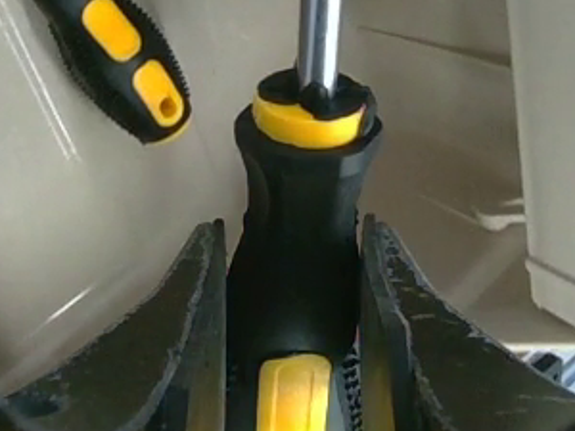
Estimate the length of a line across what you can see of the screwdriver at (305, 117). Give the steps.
Physical span: about 2.2 cm
Edges: (241, 114), (380, 121)
Apparent span = sqrt((380 - 241)^2 + (121 - 114)^2) = 139 px
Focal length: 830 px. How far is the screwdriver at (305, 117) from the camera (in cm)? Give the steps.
Depth = focal length * physical span / apparent span = 830 * 2.2 / 139 = 13.1 cm
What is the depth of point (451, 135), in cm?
29.1
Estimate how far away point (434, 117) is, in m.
0.295
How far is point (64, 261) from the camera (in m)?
0.250
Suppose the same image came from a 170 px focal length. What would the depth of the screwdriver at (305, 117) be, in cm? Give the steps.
Depth = focal length * physical span / apparent span = 170 * 2.2 / 139 = 2.7 cm
